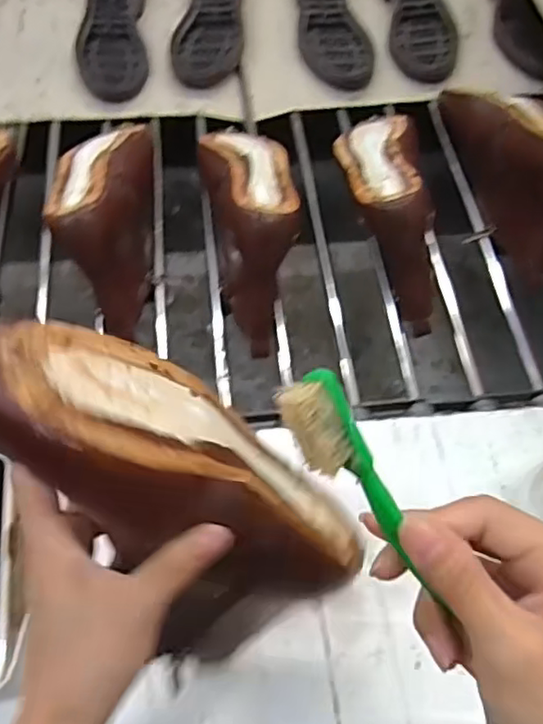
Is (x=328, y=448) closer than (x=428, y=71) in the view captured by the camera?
Yes

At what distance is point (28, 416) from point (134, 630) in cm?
11.7

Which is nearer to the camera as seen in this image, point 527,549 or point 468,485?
point 527,549

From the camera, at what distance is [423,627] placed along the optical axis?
0.839ft

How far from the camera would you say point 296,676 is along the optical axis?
0.447m

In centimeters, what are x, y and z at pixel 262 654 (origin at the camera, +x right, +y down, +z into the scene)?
(-0.6, 20.6, 45.4)

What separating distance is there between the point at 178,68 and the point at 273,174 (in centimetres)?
32.3

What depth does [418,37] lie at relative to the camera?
856 mm

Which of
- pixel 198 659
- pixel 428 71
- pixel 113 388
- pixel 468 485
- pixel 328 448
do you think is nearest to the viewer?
pixel 328 448

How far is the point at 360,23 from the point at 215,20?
20.0 centimetres

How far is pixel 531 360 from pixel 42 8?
850mm

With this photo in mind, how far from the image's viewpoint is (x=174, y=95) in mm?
826

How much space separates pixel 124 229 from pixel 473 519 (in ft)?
1.583

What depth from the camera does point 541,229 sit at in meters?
0.630

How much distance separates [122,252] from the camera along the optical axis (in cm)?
62.6

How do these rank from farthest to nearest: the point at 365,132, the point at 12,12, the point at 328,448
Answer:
the point at 12,12 → the point at 365,132 → the point at 328,448

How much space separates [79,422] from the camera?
0.805 feet

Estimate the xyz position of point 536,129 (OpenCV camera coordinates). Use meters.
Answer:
(0.259, -0.226, 0.615)

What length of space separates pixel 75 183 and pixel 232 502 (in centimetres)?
43.7

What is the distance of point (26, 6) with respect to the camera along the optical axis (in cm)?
94.5

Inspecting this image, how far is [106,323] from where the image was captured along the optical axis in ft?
2.104

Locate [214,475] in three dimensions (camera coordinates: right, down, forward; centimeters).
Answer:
(-2.5, 5.1, 29.1)

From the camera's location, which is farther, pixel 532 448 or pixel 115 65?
pixel 115 65
